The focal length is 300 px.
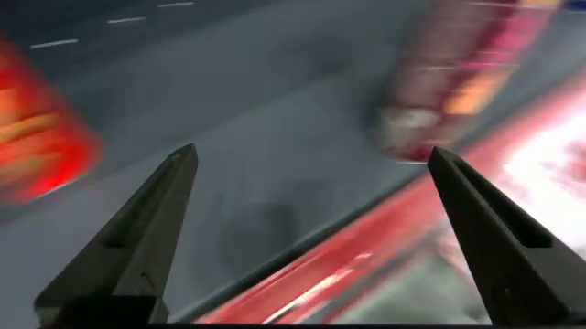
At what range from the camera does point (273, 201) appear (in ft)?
0.80

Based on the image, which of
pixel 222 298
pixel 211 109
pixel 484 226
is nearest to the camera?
pixel 484 226

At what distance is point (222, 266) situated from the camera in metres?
0.22

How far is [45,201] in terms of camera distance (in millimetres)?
247

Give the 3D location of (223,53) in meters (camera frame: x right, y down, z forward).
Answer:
(-0.079, -0.135, 0.341)

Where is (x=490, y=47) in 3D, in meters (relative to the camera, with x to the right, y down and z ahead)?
(0.105, -0.066, 0.157)

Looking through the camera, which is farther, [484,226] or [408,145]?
[408,145]

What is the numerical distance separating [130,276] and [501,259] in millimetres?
98

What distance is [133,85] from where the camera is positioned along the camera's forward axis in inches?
12.42

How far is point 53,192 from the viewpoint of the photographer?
251 mm

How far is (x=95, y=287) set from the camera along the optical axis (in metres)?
0.07

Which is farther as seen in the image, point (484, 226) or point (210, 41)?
point (210, 41)

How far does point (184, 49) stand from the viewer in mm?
345

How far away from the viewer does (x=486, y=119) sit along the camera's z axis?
0.28 m

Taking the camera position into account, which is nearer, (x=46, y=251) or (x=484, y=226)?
(x=484, y=226)

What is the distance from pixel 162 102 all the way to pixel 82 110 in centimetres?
7.9

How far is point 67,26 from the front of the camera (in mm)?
285

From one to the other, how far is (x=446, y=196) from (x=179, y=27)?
1.142 feet

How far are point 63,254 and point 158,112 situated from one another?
14.7 centimetres

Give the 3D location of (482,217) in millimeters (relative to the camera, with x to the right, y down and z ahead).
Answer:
(58, 15, 91)

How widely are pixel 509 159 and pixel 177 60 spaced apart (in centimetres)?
36.4

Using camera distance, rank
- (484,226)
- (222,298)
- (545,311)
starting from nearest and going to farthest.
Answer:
(545,311) < (484,226) < (222,298)

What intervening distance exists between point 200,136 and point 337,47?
0.622 feet
